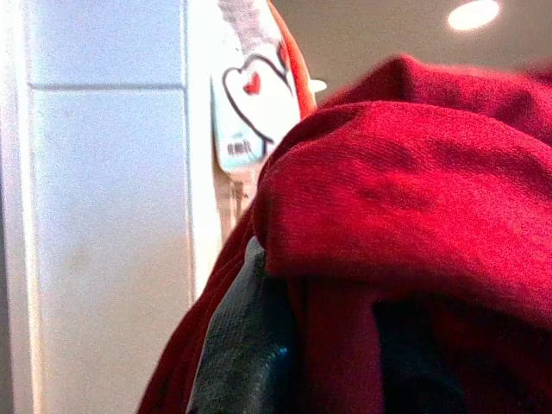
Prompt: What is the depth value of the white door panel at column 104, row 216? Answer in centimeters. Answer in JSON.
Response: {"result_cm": 28.5}

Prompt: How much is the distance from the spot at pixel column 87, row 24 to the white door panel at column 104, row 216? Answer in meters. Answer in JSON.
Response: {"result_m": 0.160}

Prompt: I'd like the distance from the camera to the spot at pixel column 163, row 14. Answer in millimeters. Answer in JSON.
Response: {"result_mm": 286}

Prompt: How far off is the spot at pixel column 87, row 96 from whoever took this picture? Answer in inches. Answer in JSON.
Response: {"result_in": 11.2}

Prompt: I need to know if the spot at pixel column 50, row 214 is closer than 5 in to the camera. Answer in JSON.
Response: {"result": false}

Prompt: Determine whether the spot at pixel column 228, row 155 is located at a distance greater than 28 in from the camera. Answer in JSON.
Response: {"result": false}

